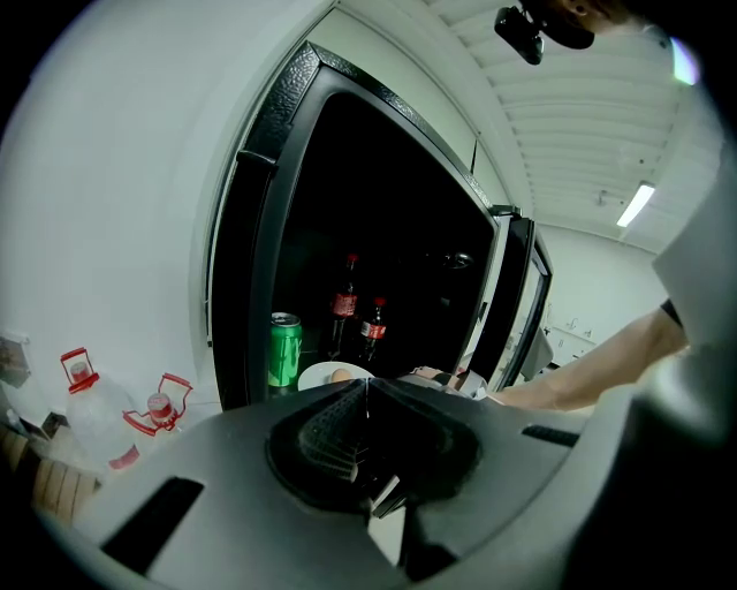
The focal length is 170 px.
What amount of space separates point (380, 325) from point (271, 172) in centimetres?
35.2

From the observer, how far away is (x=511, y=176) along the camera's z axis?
1689 mm

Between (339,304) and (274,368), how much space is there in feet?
0.54

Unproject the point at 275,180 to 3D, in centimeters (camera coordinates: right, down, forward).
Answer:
(-5.0, -6.4, 8.0)

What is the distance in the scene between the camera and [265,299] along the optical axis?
0.316 ft

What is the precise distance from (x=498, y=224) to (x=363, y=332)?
34.6 centimetres

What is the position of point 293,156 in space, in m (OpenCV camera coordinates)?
(-0.042, -0.079, 0.079)

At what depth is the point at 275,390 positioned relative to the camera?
0.850 feet

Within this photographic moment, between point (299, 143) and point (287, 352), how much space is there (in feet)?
0.89

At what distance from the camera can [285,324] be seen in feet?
0.85

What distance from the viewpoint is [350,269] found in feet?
1.13

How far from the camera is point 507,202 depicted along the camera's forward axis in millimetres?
2149

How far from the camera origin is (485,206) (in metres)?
0.21

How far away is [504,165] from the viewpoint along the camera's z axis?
60.59 inches

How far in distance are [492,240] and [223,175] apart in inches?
31.87

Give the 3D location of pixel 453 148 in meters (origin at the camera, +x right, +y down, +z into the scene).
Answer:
(0.748, -1.269, 1.138)

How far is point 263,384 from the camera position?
107 mm
